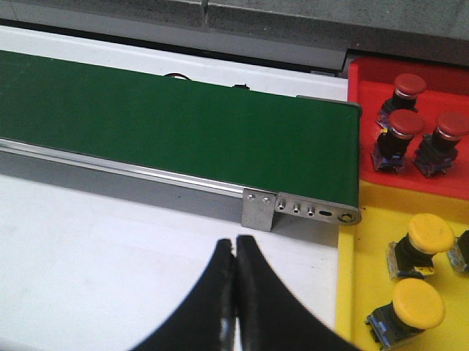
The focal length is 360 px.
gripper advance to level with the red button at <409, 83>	35.8 centimeters
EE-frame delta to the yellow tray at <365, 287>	right by 12.7 centimeters, then down by 16.5 centimeters, then forward by 19.7 centimeters
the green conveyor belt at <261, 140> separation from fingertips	28.4 centimeters
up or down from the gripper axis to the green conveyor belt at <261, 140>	down
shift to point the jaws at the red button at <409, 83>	right by 21.2 centimeters, then up by 1.0 centimeters
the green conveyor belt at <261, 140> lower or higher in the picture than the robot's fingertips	higher
